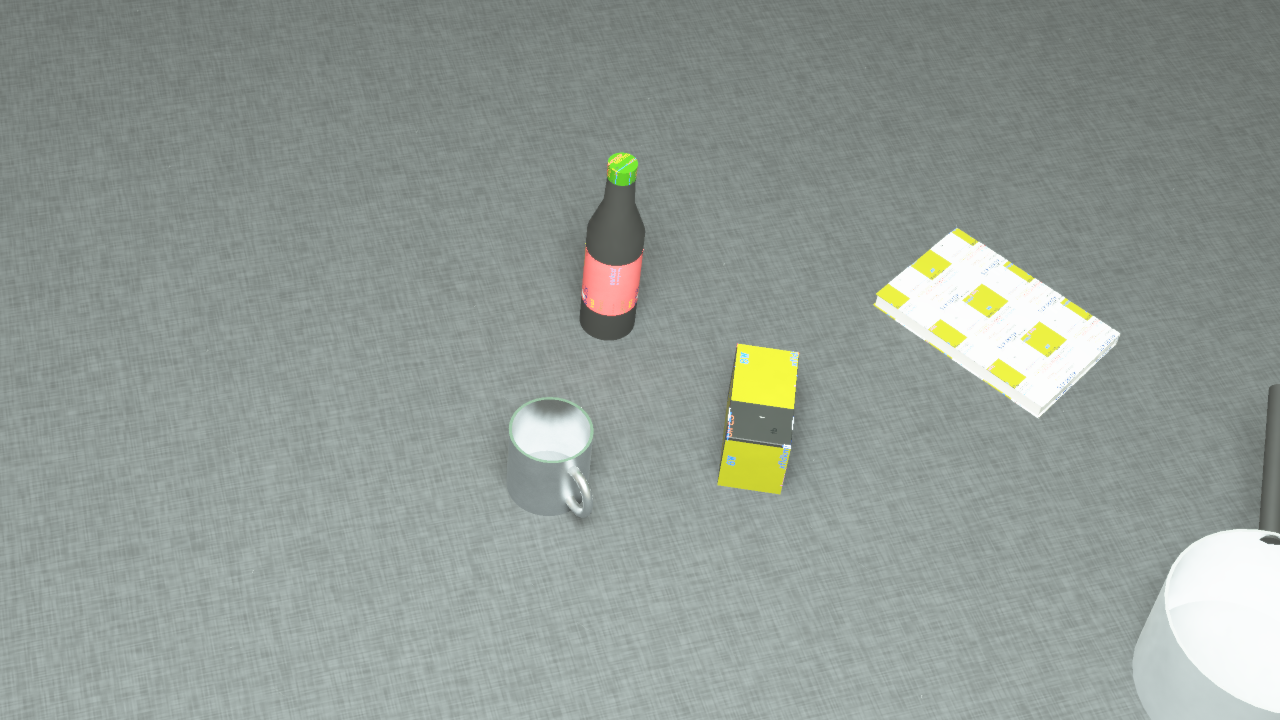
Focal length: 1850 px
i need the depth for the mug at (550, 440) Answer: Around 6.1 feet.
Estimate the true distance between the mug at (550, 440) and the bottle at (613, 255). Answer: Around 0.7 feet.
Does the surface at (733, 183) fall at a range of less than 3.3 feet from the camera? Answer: Nope.
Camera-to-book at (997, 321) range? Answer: Around 6.6 feet.
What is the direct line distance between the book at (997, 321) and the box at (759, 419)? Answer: Around 1.2 feet.
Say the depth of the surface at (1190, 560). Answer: Around 5.7 feet.
